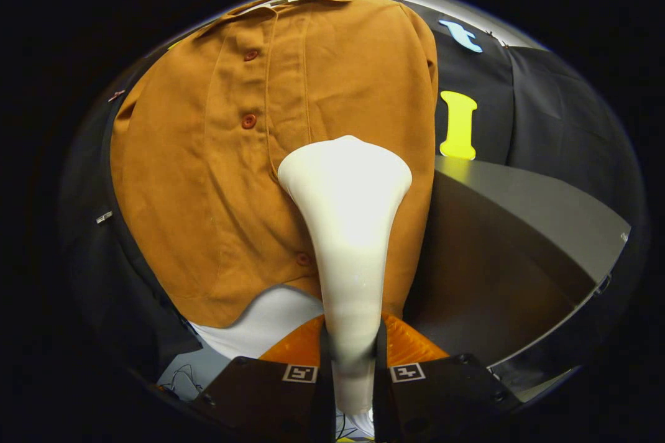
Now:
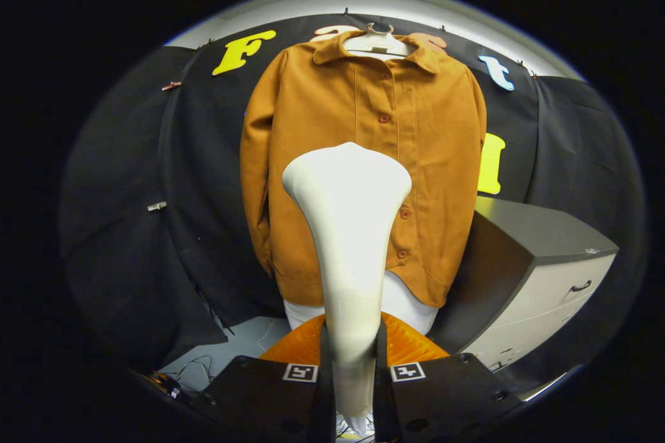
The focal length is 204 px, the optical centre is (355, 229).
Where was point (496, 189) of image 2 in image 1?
[470, 155]
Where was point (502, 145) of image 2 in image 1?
[473, 105]
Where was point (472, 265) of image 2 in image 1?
[431, 274]
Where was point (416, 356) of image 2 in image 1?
on the gripper
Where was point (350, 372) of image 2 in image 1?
moved
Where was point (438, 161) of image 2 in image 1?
[341, 90]
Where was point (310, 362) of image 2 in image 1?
on the gripper
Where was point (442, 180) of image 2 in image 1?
[351, 120]
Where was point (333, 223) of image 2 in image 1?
moved
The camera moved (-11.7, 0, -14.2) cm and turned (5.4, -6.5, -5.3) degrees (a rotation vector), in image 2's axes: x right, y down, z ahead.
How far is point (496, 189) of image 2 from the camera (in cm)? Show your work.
Same point in image 1: (470, 155)
Lens distortion: too large to triangulate
Depth by eye ~ 76.8 cm
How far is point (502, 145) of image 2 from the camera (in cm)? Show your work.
Same point in image 1: (473, 105)
Lens distortion: too large to triangulate
Depth by eye ~ 67.0 cm
